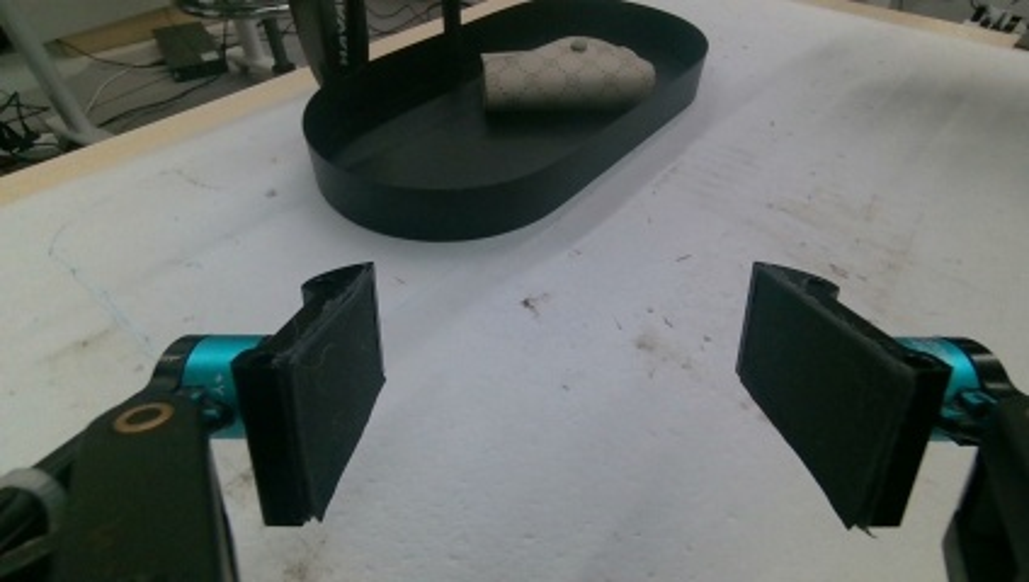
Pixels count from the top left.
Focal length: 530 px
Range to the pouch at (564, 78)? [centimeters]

Maybe 32 centimeters.

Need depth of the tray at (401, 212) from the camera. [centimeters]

The depth is 24 centimeters.

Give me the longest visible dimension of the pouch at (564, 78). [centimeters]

About 11 centimeters, I think.

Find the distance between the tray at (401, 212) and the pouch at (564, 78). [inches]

Estimated: 6 inches.

